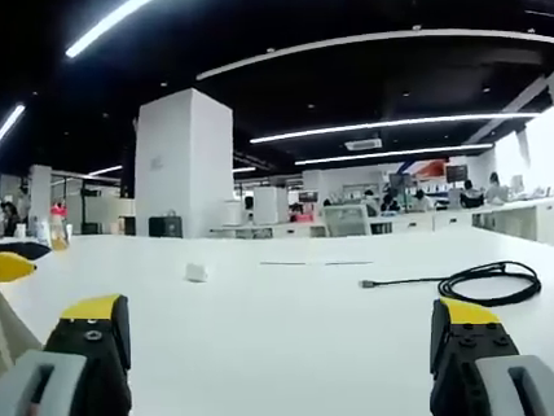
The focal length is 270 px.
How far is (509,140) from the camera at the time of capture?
438.8 centimetres

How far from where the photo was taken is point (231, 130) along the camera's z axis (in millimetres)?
4132

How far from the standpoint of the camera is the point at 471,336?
2.72 inches

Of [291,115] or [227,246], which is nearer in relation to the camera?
[227,246]

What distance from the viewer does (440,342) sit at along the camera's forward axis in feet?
0.265

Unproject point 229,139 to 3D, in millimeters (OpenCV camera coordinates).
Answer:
(-732, -1053, 4088)

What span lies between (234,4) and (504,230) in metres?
3.811

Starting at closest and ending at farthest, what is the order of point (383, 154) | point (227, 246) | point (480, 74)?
point (227, 246), point (480, 74), point (383, 154)

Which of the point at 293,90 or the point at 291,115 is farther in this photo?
the point at 291,115

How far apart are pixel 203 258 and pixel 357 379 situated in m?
0.709

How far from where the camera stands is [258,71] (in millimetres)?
3364

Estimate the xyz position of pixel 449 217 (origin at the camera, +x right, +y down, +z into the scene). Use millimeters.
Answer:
(1766, 128, 2403)

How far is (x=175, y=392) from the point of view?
0.532 ft

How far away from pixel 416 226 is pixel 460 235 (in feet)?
5.470

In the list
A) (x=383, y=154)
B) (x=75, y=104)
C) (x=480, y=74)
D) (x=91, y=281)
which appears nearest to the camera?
(x=91, y=281)

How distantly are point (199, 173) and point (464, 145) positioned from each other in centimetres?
580.0

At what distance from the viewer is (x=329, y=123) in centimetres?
508.8

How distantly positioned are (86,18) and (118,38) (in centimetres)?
51.5

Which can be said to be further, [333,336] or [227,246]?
[227,246]

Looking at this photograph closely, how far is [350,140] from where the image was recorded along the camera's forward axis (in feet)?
17.768

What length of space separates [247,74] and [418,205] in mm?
4655

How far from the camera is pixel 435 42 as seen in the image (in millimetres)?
2470

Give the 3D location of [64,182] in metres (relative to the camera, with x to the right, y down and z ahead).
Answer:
(-5.328, -0.512, 5.287)
